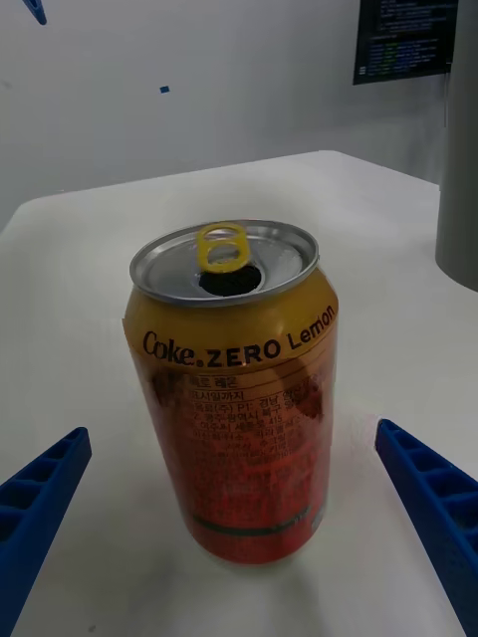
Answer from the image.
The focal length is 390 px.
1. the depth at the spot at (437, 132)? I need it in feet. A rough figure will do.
5
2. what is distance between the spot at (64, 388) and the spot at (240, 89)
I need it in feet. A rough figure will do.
5
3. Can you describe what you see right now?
An opened Coke Zero Lemon can stands upright on a white table between my blue gripper fingers, with a grey cylindrical object at the right and part of a dark screen behind.
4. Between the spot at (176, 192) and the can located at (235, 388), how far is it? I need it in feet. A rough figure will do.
2
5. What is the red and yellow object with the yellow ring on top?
A soda can
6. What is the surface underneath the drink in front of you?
The drink is standing on a white table.
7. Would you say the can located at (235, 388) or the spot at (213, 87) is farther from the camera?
spot at (213, 87)
